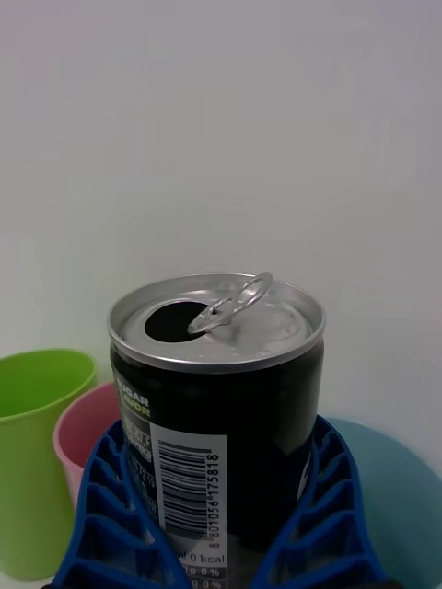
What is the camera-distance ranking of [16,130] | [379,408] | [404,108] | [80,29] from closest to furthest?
[404,108], [379,408], [80,29], [16,130]

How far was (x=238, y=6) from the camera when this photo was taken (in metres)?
0.323

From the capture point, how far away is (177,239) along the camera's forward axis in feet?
1.339

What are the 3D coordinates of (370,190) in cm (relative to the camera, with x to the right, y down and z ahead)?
(13.3, -9.3, 31.3)

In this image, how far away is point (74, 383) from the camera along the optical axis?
0.491 m

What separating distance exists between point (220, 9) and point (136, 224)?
22.7 centimetres

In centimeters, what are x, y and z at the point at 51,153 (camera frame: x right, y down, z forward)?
(-21.7, -18.9, 46.9)

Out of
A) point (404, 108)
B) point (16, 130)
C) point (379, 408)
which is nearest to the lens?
point (404, 108)

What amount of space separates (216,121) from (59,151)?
0.750 feet

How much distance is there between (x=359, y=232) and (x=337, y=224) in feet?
0.068

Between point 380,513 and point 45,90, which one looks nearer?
point 380,513

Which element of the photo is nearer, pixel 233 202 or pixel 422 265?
pixel 422 265

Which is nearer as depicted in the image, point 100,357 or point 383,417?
point 383,417

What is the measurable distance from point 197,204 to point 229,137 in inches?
2.93

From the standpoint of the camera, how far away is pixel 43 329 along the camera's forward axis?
58.4 centimetres

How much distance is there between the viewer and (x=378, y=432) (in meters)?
0.305

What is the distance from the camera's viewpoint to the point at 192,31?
346mm

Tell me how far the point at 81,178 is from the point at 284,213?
26.9cm

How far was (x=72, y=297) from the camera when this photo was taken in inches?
20.64

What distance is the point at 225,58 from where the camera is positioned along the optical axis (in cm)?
33.9

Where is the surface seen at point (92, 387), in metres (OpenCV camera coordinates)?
(-0.145, 0.105, 0.420)

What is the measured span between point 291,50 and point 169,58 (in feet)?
0.412

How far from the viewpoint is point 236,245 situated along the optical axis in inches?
14.83
